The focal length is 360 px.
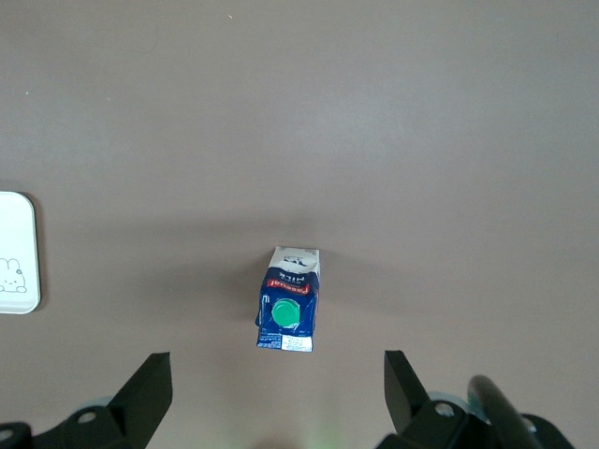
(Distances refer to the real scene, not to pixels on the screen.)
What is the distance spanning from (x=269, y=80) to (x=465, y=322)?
532mm

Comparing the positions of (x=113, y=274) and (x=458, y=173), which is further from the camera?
(x=113, y=274)

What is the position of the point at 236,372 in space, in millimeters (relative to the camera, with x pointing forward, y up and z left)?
(668, -272, 121)

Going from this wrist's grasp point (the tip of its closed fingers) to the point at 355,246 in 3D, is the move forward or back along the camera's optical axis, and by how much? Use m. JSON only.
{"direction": "forward", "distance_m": 0.456}

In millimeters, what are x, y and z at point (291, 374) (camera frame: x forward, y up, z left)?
(665, -274, 19)

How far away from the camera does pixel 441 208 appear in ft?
1.983

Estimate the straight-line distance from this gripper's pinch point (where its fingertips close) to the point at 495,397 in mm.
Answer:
102

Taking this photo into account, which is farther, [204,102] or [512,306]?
[512,306]

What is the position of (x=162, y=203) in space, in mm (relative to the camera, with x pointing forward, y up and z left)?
(619, 39, 238)

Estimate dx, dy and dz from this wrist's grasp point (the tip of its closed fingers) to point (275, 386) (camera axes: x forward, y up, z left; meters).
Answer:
(0.507, -0.239, 0.038)

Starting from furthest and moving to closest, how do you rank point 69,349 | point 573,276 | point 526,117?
point 69,349 → point 573,276 → point 526,117

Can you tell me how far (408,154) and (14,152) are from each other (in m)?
0.664

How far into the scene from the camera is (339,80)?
1.887 ft

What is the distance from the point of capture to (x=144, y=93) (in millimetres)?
588

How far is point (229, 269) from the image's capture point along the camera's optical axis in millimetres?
635

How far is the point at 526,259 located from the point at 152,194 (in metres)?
0.650

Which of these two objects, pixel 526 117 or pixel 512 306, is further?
pixel 512 306

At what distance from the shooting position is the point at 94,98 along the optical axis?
0.592m

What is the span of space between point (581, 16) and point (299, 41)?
0.432m

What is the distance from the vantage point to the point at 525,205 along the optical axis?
23.59 inches

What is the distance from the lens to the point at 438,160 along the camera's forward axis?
0.591 m

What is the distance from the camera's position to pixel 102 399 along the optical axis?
27.04 inches

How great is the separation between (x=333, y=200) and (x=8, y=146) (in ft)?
1.833

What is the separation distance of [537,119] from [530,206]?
141mm

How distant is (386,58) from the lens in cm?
56.7

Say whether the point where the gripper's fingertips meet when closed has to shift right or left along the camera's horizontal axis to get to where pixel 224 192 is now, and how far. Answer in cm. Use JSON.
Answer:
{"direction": "left", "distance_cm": 12.0}

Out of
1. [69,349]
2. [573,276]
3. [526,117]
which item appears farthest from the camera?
[69,349]
